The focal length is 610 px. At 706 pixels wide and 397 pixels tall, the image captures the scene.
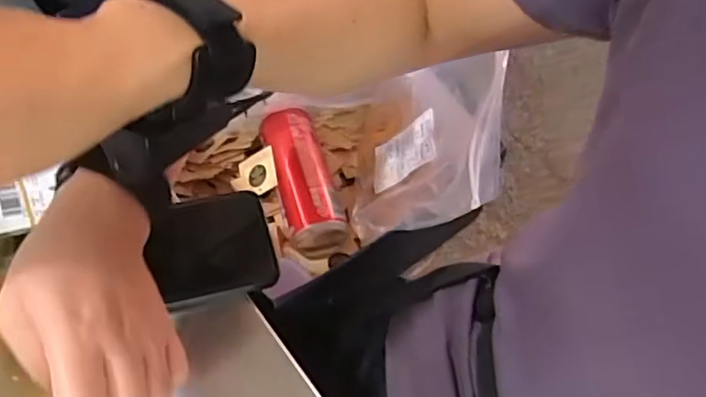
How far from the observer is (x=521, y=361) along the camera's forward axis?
32.7 cm

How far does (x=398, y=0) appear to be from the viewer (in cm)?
34.0

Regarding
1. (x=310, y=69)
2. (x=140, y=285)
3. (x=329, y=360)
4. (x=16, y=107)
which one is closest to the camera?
(x=16, y=107)

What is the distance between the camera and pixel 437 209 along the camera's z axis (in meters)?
0.463

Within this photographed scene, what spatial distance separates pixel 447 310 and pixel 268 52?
0.688 ft

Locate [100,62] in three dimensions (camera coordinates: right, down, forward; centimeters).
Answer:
(-9.9, -5.3, 22.8)

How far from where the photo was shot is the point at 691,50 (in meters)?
0.218

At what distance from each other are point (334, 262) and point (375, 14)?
0.954 ft

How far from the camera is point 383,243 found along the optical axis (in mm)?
459

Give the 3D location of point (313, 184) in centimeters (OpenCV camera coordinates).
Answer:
(-3.7, -1.3, 54.9)

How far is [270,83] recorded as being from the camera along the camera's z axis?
32.5 centimetres

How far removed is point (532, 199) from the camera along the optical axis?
4.430 feet

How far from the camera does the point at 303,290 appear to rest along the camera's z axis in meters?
0.430

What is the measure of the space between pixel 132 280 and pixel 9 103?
11.2 cm

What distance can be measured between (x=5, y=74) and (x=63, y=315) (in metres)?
0.105

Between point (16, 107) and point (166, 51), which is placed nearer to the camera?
point (16, 107)

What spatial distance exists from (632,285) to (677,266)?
0.023m

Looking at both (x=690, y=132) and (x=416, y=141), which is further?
(x=416, y=141)

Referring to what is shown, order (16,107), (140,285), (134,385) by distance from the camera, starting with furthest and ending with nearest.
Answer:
(140,285) → (134,385) → (16,107)

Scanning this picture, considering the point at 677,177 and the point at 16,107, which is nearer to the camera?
the point at 16,107

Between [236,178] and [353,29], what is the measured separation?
0.963 ft

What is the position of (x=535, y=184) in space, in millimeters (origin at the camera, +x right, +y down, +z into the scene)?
(398, -33, 1370)

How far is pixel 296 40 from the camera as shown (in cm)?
31.8
